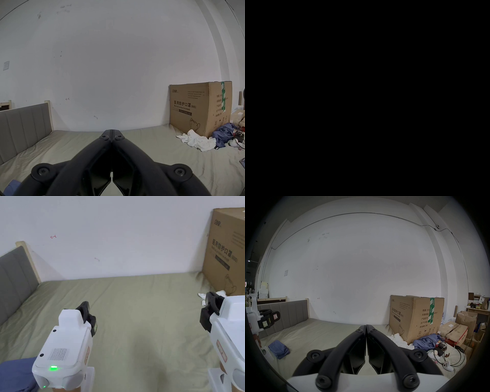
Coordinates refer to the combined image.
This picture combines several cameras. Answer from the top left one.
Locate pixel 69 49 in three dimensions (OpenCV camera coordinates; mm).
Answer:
(-646, -595, 1015)

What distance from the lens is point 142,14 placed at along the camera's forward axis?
3.495ft

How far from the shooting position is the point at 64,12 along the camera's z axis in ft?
3.065

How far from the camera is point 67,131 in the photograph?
1.086m

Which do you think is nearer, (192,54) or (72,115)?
(72,115)

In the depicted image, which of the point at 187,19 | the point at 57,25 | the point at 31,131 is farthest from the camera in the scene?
the point at 187,19

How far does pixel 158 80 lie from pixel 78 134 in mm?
1136

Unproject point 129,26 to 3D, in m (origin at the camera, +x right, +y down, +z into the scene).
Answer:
(0.118, -0.928, 1.068)

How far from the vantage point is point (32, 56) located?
0.943 metres

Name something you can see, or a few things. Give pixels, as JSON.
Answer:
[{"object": "crumpled white cloth", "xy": [198, 142]}]

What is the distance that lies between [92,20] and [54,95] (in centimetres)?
111.1

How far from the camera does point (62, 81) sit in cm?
104.2

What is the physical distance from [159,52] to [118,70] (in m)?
0.590

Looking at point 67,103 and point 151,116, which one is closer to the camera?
point 67,103

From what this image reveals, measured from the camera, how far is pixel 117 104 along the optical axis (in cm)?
113.5

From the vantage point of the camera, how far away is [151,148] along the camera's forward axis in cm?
71.4

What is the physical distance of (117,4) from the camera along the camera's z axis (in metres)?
1.014

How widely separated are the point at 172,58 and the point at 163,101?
23.32 inches
